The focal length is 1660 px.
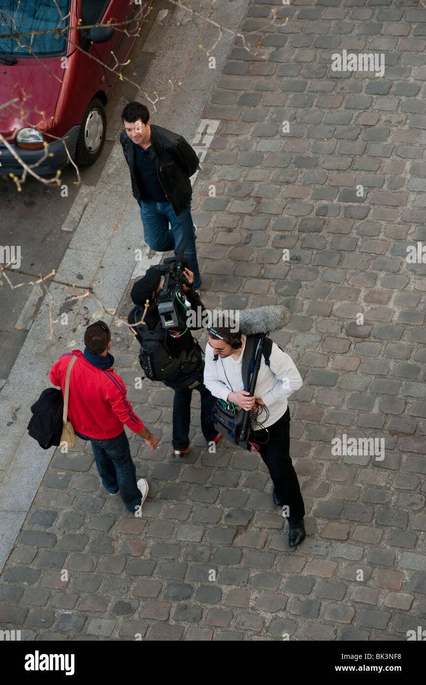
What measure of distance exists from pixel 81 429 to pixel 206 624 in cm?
178

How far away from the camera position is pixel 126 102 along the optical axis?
2072 centimetres

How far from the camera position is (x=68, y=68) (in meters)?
18.2

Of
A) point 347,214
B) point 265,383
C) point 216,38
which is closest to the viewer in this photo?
point 265,383

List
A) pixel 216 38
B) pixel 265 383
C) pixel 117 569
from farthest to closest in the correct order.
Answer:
pixel 216 38
pixel 117 569
pixel 265 383

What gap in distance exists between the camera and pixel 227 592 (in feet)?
42.4

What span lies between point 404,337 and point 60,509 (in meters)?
3.53

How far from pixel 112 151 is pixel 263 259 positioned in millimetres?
3839

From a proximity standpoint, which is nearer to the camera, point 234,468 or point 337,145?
point 234,468

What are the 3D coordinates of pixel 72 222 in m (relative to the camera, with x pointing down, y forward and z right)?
(-1.37, 18.97, -1.60)

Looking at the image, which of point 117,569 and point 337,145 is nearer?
point 117,569

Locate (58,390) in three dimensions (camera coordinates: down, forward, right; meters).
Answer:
(0.35, 12.21, -1.13)

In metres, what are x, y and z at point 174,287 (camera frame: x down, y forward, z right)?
(-0.41, 12.48, -0.29)

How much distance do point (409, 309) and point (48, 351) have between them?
12.3 feet

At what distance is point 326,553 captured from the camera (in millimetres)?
13062

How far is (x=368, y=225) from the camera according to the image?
55.7 ft

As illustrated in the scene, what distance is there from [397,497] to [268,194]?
549cm

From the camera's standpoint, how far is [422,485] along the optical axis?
527 inches

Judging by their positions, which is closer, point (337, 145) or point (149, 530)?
point (149, 530)

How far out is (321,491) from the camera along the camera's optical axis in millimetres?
13695

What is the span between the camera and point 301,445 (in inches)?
563

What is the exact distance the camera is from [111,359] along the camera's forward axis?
12039 mm

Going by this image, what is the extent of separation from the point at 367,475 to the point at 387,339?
6.48 feet
